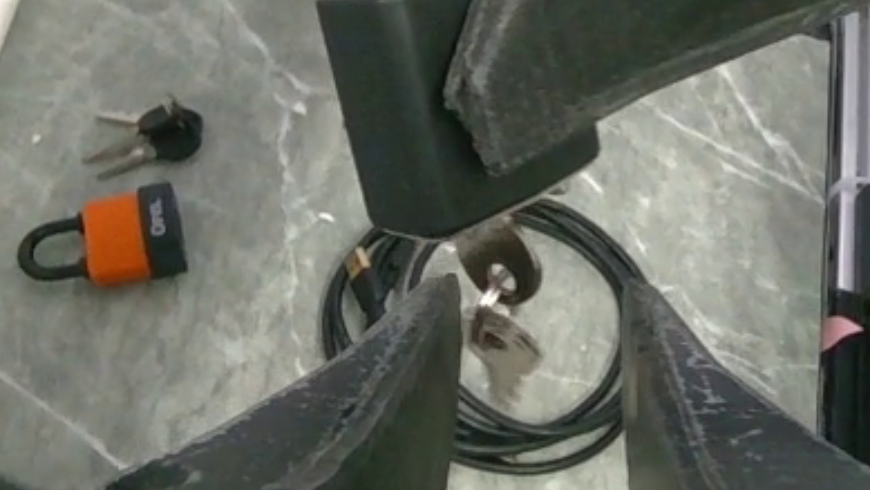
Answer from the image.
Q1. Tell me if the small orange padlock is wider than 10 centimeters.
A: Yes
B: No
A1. B

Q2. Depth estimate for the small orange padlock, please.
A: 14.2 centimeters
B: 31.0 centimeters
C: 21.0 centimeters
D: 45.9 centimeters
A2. D

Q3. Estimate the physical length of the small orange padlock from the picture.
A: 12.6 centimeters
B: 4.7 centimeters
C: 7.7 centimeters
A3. C

